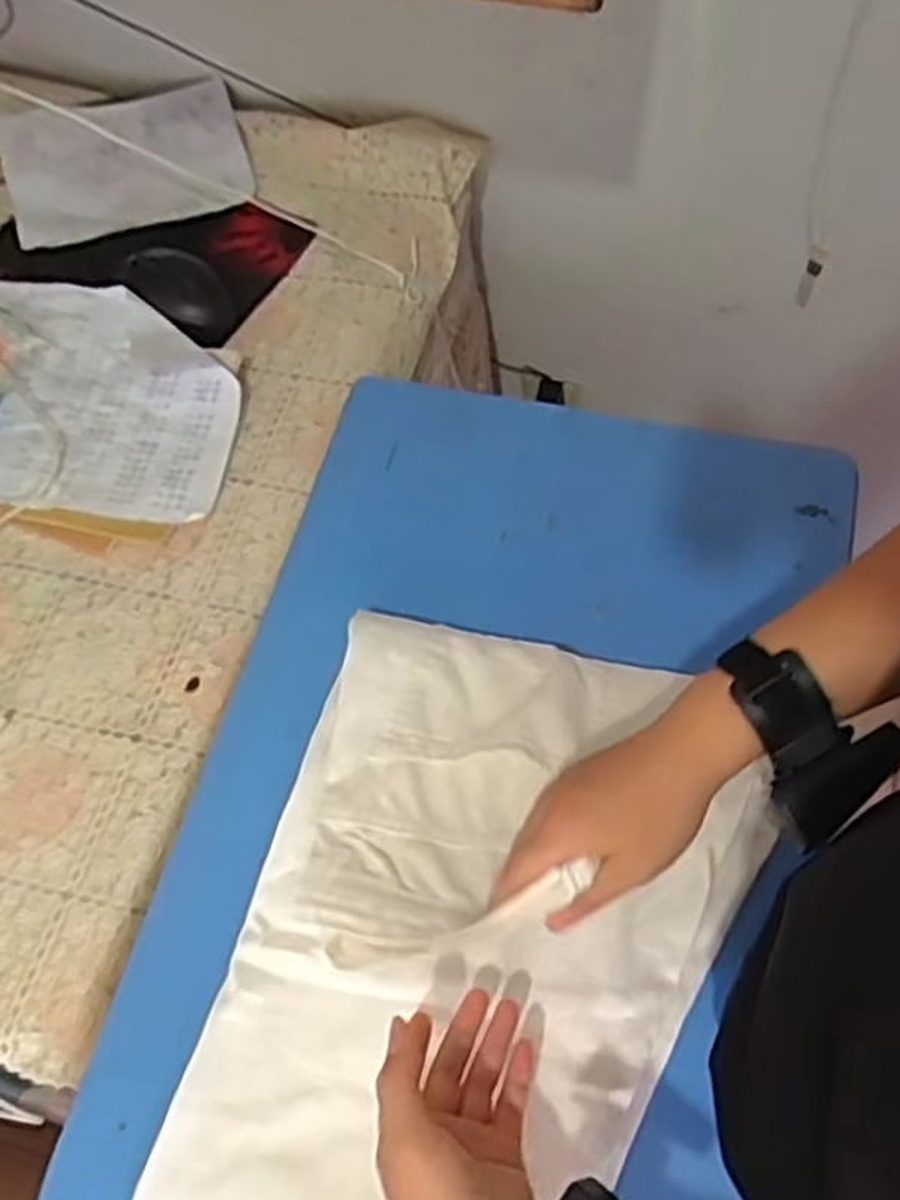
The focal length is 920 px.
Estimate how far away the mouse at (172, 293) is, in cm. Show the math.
Edges: (129, 257), (229, 331)
Real span ~ 10.6 cm
Apparent span = sqrt((229 - 129)**2 + (331 - 257)**2) = 124 px
Depth = focal length * real span / apparent span = 920 * 10.6 / 124 = 78.6 cm
